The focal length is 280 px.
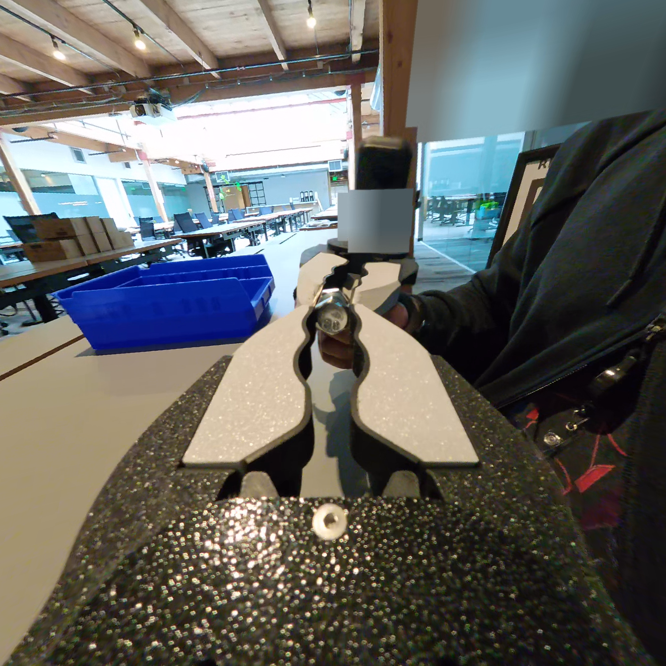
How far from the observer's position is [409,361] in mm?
94

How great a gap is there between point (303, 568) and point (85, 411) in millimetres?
393

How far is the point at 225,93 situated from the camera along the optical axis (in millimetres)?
4720

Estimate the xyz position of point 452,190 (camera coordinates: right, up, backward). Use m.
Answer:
(1.945, 2.330, -4.562)

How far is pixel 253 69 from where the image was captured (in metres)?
4.58

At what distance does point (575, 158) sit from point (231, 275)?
1.871 ft

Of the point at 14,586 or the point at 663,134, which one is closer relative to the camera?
the point at 14,586

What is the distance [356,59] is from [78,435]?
6100 millimetres

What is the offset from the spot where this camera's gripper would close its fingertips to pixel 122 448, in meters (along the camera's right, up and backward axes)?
(-0.197, -0.118, -0.118)

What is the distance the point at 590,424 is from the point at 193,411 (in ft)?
0.79

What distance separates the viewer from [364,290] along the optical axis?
167 millimetres

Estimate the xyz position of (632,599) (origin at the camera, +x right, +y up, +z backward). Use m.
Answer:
(0.147, -0.131, -0.137)

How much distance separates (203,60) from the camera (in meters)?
4.15

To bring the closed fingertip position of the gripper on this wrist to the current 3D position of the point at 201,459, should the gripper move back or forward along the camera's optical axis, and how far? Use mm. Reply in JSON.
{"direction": "back", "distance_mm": 80}

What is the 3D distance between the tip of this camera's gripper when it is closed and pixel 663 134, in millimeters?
264

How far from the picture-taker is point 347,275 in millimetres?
226

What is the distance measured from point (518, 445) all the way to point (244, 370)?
0.255ft

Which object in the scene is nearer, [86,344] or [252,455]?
[252,455]

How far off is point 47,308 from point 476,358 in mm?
2634

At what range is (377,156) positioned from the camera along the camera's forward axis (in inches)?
8.69

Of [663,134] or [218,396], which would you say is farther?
[663,134]

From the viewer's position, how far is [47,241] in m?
2.09

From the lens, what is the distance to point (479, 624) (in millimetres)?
40

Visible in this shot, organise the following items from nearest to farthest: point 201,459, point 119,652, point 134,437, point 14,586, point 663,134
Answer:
point 119,652 → point 201,459 → point 14,586 → point 663,134 → point 134,437

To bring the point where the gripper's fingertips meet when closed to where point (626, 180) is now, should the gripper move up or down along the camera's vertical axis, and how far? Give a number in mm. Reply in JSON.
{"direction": "up", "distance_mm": 99}

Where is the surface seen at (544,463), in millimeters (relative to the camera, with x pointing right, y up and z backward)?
(124, -77, -165)

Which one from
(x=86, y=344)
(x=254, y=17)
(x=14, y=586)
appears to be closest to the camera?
(x=14, y=586)
